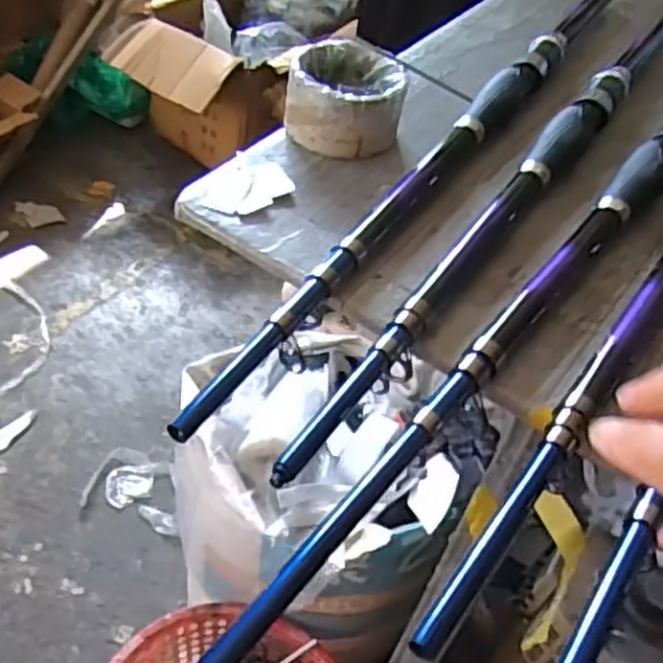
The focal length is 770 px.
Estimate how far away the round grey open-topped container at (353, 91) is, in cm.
55.1
